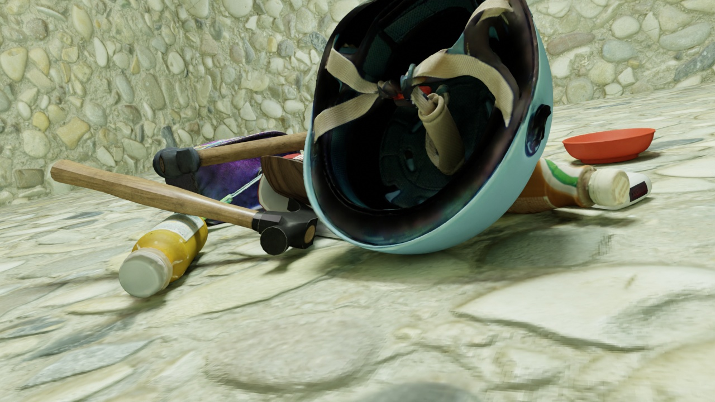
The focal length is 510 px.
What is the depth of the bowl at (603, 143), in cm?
74.4
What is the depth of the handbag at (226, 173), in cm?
88.8
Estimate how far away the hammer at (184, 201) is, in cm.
56.1
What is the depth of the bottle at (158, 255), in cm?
51.7
